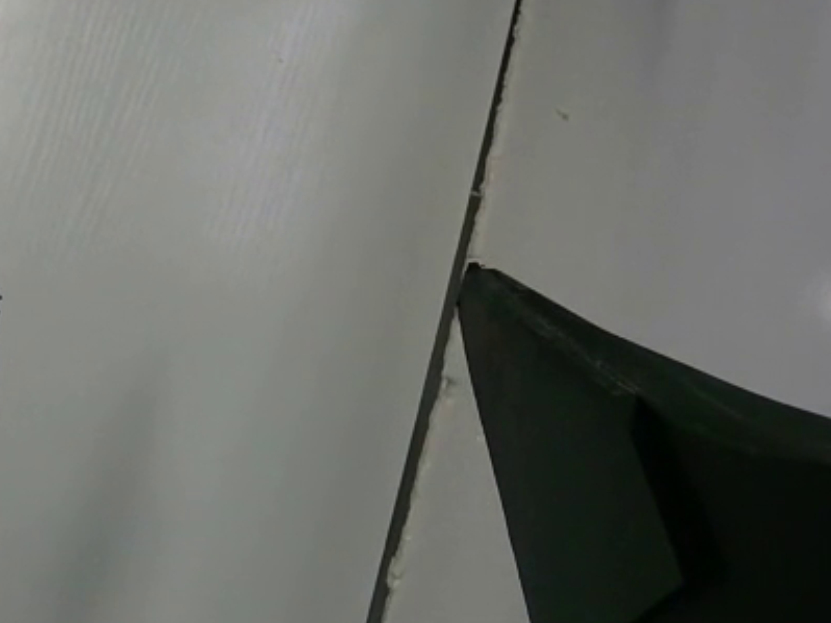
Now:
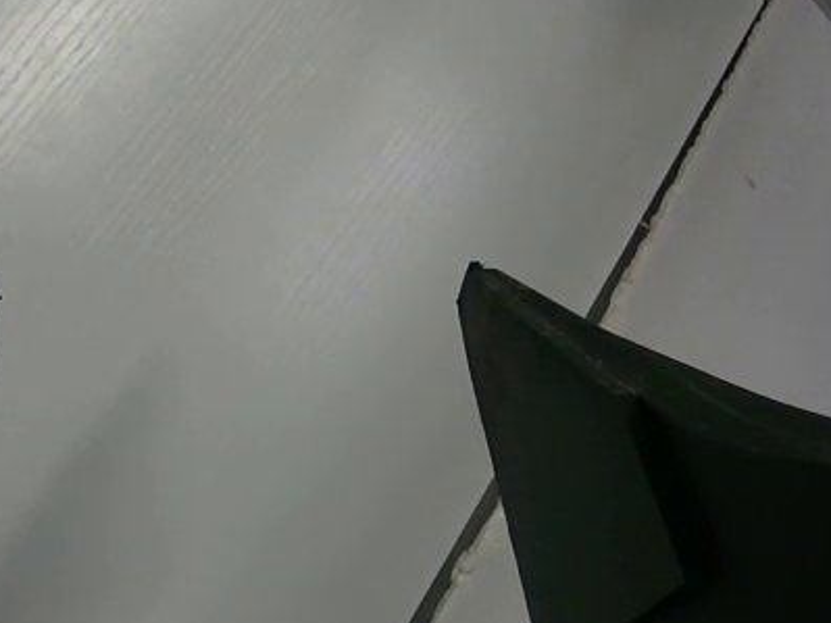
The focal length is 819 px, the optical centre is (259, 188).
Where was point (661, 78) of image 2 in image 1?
[452, 50]
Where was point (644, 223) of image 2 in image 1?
[475, 193]
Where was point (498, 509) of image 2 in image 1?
[412, 510]
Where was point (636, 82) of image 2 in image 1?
[429, 64]
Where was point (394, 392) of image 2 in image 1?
[284, 452]
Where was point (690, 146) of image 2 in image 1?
[498, 103]
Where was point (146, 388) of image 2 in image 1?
[47, 553]
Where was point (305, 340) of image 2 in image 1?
[183, 444]
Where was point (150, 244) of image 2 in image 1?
[3, 423]
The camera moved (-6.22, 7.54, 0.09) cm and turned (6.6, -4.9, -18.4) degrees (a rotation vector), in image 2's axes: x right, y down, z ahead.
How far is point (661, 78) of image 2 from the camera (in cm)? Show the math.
In image 1: (452, 50)
Lens distortion: small
Without the rotation = (452, 50) rotated by (-6.6, 4.9, 18.4) degrees = (544, 222)
Shift in y = 222 - 78 = 144 px
Pixels from centre = 222 - 188 = 34 px
Depth = (focal length * move down - pixels from centre * move ahead) / shift = (819 * 7.54 - 34 * 0.09) / 144 = (6175.26 - 3.06) / 144 = 6172.2 / 144 = 42.9 cm
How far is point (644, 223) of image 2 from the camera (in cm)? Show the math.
In image 1: (475, 193)
Lens distortion: small
Without the rotation = (475, 193) rotated by (-6.6, 4.9, 18.4) degrees = (525, 370)
Shift in y = 370 - 223 = 147 px
Pixels from centre = 370 - 188 = 182 px
Depth = (focal length * move down - pixels from centre * move ahead) / shift = (819 * 7.54 - 182 * 0.09) / 147 = (6175.26 - 16.38) / 147 = 6158.88 / 147 = 41.9 cm
